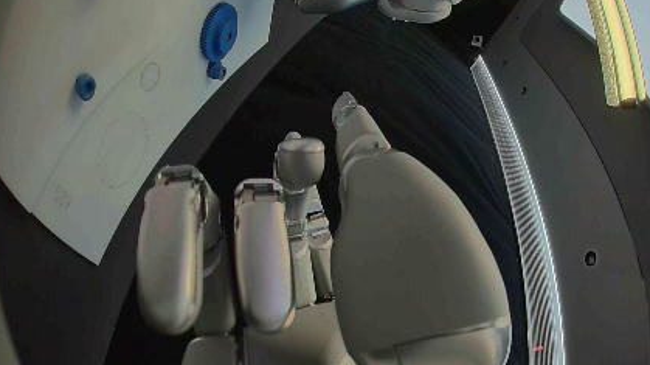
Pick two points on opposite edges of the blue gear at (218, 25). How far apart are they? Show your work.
Actual span ~ 5.5 cm
Edges: (218, 5), (218, 61)
Span in pixels = 61 - 5 = 56 px
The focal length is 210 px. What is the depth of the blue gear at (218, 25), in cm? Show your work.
Depth = focal length * actual span / span in pixels = 210 * 5.5 / 56 = 20.6 cm
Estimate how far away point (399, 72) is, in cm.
130.1
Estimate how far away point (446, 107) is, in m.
1.411
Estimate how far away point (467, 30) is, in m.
2.270
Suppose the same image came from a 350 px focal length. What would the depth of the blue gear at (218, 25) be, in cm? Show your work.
Depth = focal length * actual span / span in pixels = 350 * 5.5 / 56 = 34.4 cm
